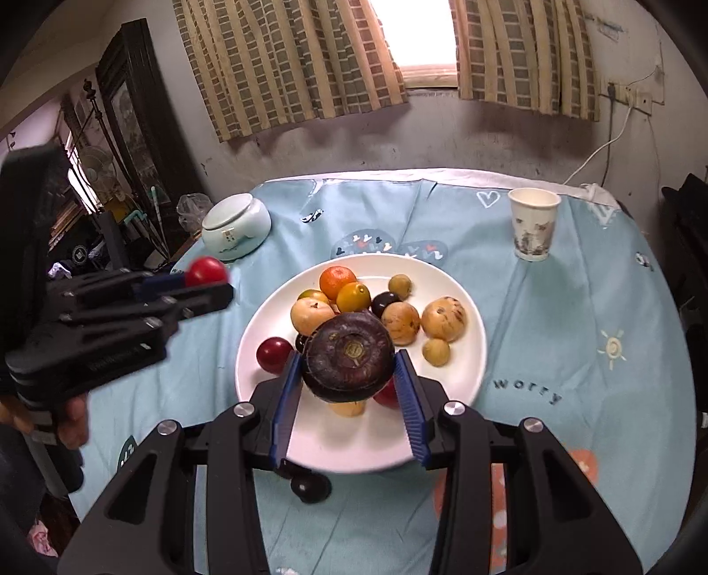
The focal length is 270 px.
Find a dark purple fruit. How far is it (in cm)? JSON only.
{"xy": [350, 352], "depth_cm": 11.1}
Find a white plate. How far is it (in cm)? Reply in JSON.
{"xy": [325, 442], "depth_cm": 21.4}
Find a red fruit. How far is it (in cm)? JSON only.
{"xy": [271, 354], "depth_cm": 26.0}
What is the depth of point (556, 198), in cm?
25.4
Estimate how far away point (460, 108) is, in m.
0.716
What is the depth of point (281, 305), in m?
0.327
